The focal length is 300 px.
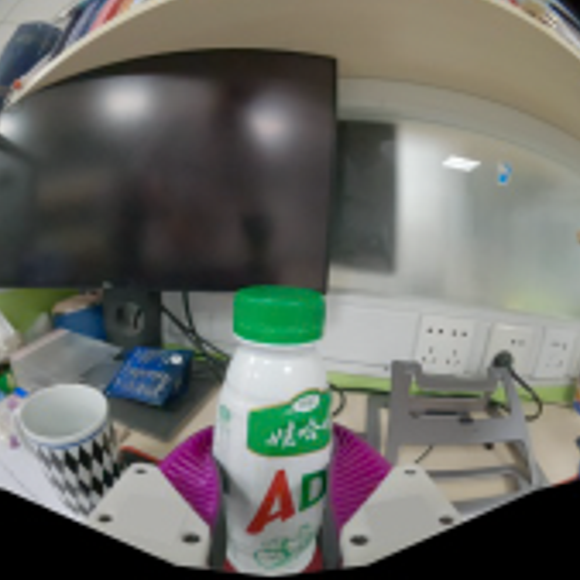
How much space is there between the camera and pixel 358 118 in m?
0.379

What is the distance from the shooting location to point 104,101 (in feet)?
0.901

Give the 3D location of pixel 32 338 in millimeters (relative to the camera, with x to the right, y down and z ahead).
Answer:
(-462, 81, 383)

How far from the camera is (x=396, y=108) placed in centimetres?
35.3

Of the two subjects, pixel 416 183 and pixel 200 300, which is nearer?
pixel 416 183

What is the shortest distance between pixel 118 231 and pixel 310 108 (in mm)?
277

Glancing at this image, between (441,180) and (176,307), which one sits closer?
(441,180)

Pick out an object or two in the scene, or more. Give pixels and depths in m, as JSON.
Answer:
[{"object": "desk", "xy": [200, 410], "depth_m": 0.358}, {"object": "white mug", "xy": [70, 441], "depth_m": 0.131}, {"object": "blue box", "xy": [142, 368], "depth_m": 0.356}, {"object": "white plastic bottle", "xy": [279, 437], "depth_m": 0.093}, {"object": "large dark monitor", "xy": [169, 163], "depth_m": 0.310}, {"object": "grey metal stand", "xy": [454, 410], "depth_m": 0.318}]

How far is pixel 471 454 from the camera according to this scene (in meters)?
0.261

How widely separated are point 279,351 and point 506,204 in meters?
0.442

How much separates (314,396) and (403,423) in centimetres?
23.3

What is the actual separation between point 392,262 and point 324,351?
0.160m

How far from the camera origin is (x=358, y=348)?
41.0 centimetres

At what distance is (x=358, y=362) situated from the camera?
413mm

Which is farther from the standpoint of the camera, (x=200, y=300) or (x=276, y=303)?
(x=200, y=300)

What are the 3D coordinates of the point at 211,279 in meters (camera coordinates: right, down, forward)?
(-0.093, -0.013, 0.346)

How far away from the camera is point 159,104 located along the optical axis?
0.290m

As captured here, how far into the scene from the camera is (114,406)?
320 millimetres
